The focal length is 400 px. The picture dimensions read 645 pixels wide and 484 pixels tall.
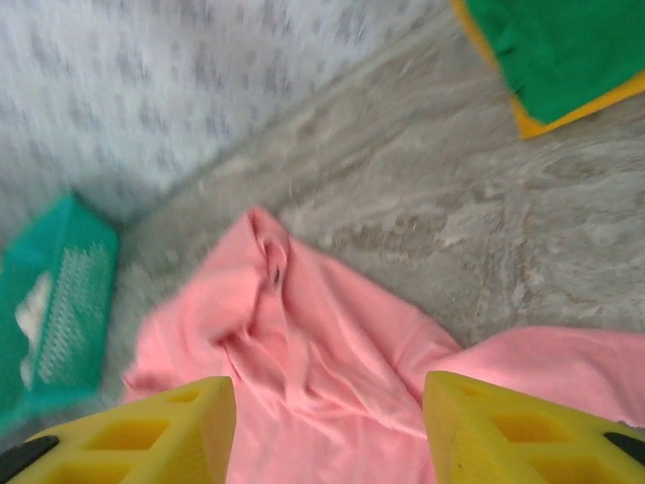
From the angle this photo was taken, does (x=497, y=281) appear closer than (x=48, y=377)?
Yes

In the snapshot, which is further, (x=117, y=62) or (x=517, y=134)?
(x=117, y=62)

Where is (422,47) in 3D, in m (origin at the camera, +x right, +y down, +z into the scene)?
(0.108, -0.211, 0.427)

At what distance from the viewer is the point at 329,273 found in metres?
0.395

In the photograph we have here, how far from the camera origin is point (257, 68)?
0.493 metres

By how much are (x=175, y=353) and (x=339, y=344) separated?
0.238 m

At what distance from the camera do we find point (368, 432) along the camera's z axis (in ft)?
1.051

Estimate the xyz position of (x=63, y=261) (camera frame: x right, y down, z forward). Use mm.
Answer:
(-389, 30, 594)

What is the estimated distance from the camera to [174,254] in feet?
1.932

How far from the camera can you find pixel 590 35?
0.267 metres

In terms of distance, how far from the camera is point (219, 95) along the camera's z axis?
52.3 cm

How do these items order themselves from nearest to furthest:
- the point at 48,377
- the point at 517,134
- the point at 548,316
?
the point at 548,316
the point at 517,134
the point at 48,377

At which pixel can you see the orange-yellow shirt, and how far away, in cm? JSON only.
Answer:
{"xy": [527, 122], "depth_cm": 31.1}

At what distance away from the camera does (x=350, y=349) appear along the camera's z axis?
34.5 cm

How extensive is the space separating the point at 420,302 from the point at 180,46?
0.390 metres

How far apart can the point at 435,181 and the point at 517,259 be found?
0.341 feet

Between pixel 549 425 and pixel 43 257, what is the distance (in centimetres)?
92.3

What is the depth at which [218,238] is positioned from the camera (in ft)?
1.761
